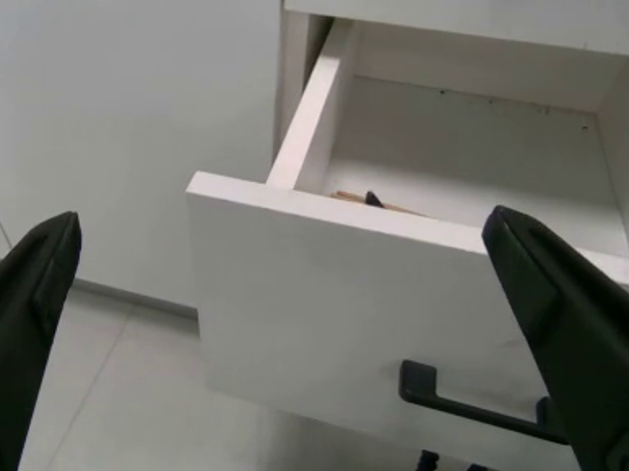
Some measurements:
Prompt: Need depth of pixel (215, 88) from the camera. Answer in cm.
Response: 46.0 cm

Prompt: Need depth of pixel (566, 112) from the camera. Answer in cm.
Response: 61.6 cm

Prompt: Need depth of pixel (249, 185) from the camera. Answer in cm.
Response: 25.6 cm

